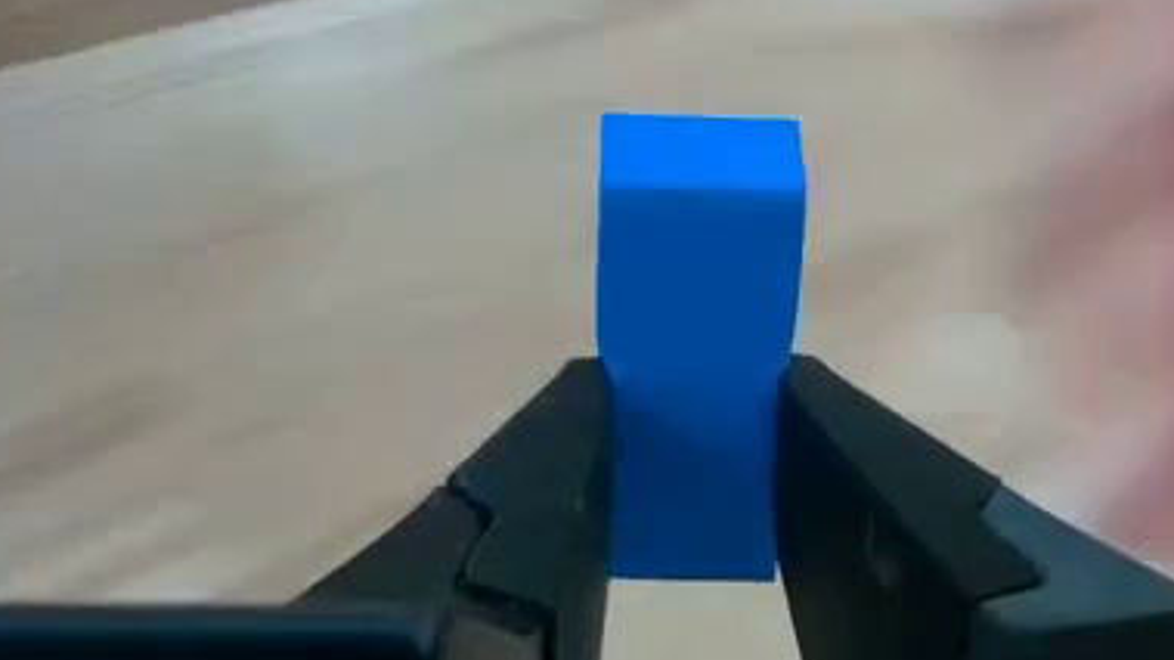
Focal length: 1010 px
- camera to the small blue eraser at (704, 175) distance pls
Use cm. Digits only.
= 10.0
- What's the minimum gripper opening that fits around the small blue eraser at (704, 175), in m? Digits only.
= 0.020
